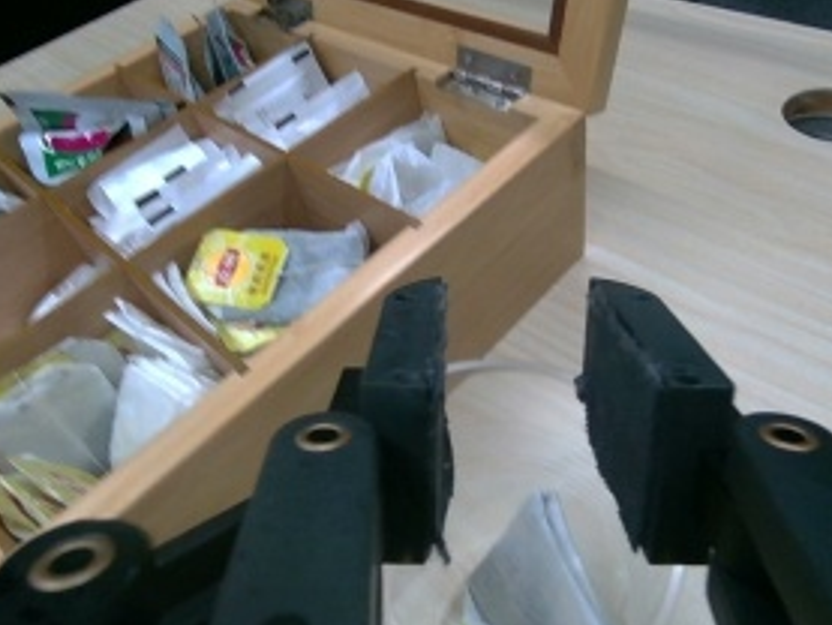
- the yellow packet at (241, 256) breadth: 3.3 cm
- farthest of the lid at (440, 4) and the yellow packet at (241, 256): the lid
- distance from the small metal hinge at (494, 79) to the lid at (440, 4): 4.6 cm
